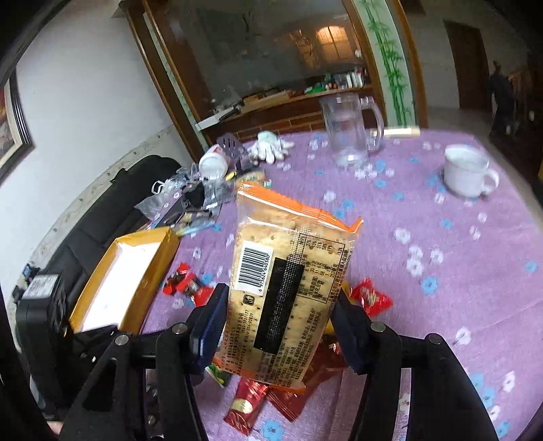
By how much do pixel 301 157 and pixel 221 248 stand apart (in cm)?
31.3

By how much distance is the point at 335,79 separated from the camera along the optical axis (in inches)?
34.98

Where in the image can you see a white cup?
(468, 172)

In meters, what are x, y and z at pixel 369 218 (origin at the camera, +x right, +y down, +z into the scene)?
(0.135, -0.022, 0.286)

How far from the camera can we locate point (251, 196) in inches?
4.15

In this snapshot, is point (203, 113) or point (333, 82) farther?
point (203, 113)

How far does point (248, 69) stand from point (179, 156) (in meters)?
1.02

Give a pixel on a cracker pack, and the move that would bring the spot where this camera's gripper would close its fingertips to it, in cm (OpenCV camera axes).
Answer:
(288, 285), offset (0.5, -1.0, -2.7)

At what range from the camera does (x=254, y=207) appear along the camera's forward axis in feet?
0.34

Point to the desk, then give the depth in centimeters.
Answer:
[441,257], 19.3 centimeters

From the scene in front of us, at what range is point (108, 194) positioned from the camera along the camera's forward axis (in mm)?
1050

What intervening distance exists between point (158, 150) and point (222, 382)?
188.1cm

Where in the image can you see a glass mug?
(349, 132)

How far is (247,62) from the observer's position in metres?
1.07

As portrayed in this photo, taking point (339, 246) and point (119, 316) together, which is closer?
point (339, 246)

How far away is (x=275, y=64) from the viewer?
1.04 metres

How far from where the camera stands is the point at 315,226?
0.10m

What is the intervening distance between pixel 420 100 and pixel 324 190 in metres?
1.04

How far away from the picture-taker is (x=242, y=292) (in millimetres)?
105

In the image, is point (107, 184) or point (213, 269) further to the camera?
point (107, 184)

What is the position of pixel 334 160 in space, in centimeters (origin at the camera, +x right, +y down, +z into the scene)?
(12.7, -16.1, 42.9)
